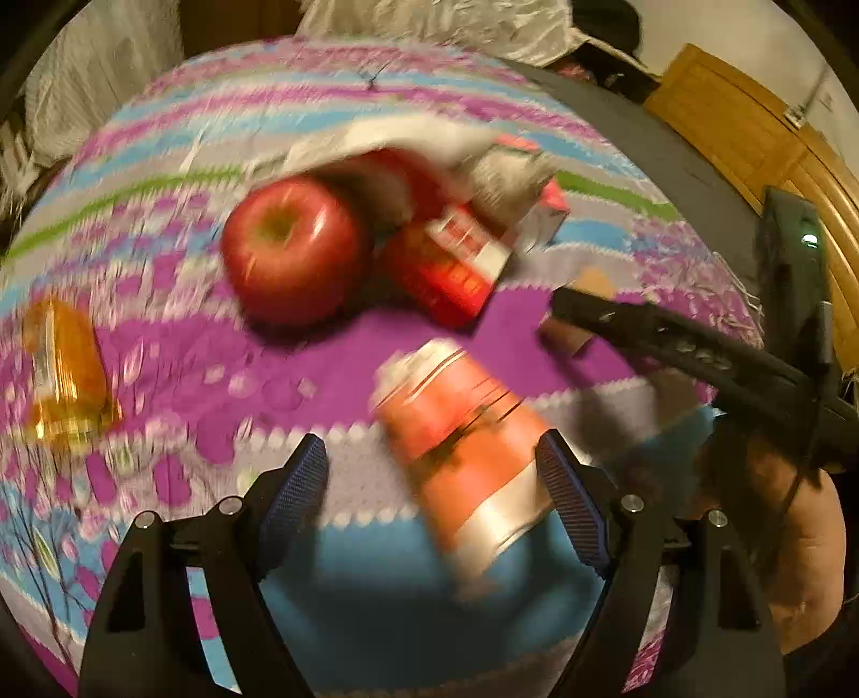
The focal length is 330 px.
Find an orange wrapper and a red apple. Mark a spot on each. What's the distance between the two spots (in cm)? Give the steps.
Orange wrapper: pixel (463, 437), depth ≈ 10.5 cm
Red apple: pixel (296, 251), depth ≈ 10.9 cm
Difference across the image ≈ 8.9 cm
Depth difference = 10.9 - 10.5 = 0.4 cm
Straight-line distance = √(difference across the image² + depth difference²) = √(8.9² + 0.4²) = 8.9 cm
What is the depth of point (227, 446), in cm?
10.4
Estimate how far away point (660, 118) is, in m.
0.894
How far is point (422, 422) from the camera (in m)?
0.106
